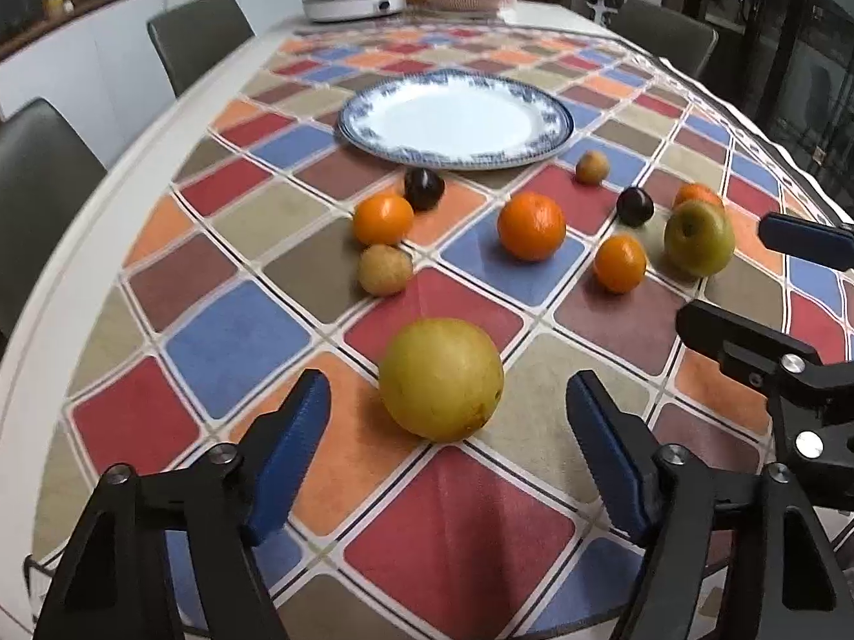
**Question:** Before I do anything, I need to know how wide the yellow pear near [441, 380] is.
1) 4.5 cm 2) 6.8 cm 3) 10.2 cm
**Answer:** 1

